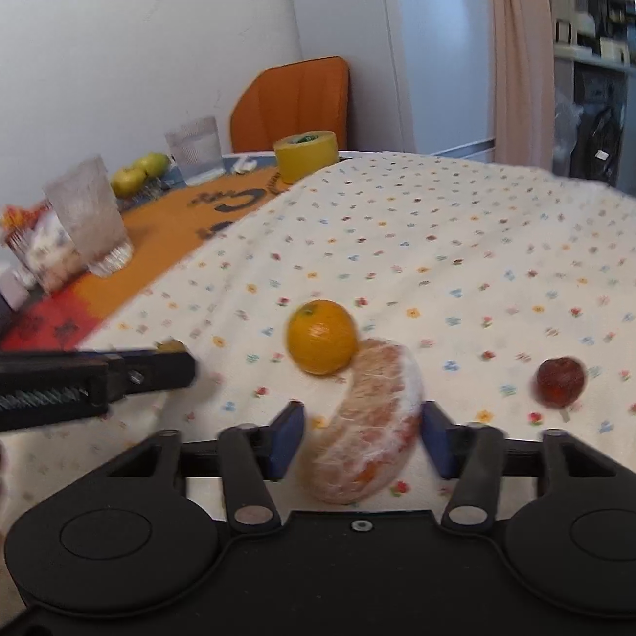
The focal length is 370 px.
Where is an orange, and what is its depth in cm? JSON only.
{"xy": [322, 337], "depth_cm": 18.0}
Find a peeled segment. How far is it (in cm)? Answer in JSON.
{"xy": [371, 416], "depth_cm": 15.3}
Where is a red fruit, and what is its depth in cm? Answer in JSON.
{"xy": [560, 382], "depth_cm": 15.3}
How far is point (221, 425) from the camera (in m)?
0.178
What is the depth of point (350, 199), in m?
0.358
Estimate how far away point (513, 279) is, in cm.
23.3
